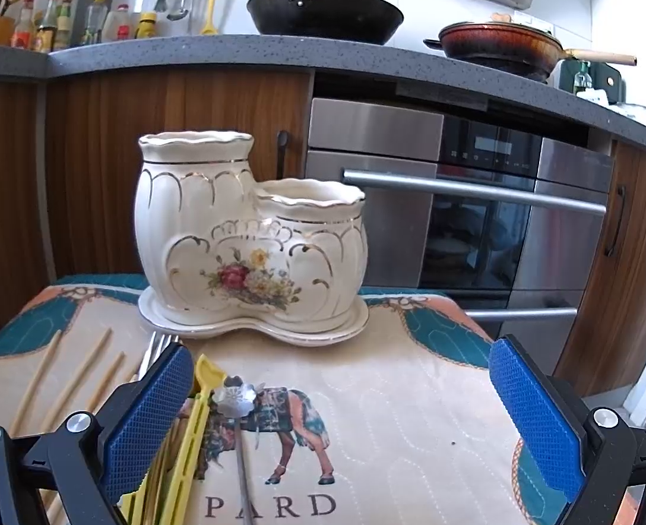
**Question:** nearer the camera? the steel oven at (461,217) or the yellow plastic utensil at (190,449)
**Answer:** yellow plastic utensil

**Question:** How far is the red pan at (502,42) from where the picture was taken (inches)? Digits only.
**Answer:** 24.5

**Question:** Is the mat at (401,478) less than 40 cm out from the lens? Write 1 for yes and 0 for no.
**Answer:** 1

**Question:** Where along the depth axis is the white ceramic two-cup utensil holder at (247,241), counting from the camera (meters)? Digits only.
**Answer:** 0.237

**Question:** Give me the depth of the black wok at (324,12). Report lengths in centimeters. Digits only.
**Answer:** 59.6

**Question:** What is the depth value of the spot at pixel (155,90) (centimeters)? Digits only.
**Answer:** 46.5

